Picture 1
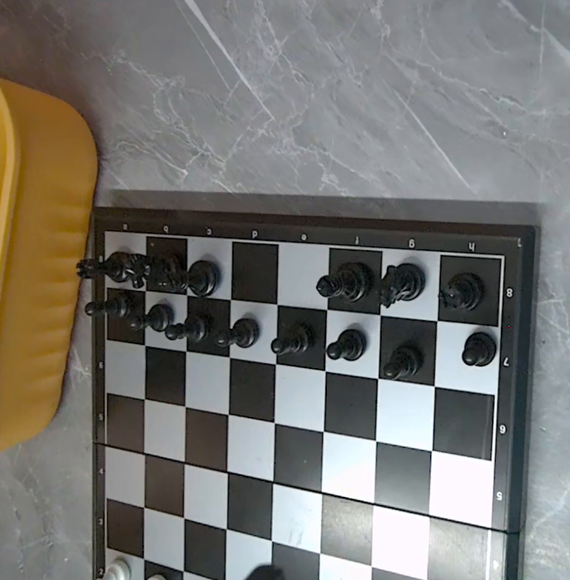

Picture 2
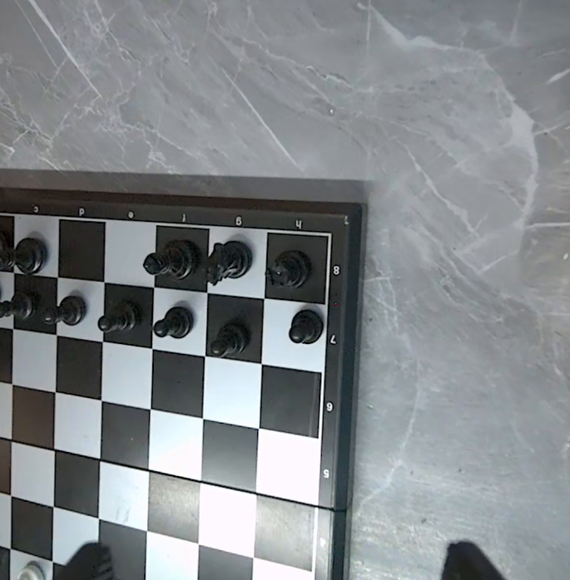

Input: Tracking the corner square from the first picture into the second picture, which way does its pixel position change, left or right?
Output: left
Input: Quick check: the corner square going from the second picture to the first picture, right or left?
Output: right
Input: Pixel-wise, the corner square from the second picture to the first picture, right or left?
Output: right
